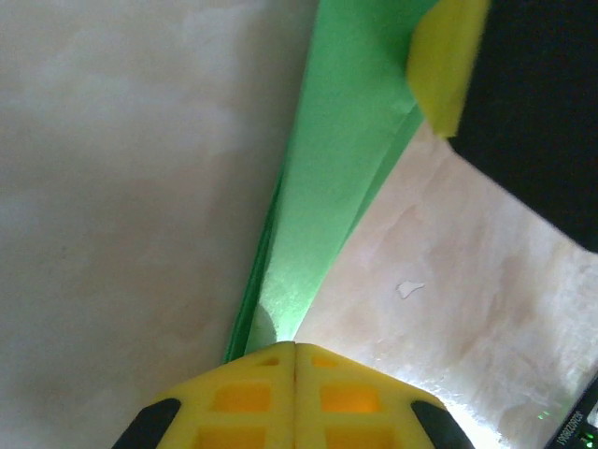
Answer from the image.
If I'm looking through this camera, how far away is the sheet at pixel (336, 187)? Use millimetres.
97 millimetres.

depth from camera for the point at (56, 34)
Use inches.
2.4 inches from the camera.

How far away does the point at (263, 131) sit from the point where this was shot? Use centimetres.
Estimated at 8.7 centimetres.

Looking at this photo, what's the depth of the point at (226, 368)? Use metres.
0.076 metres.

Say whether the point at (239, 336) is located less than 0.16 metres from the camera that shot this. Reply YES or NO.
YES

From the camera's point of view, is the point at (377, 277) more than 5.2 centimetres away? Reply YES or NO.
YES

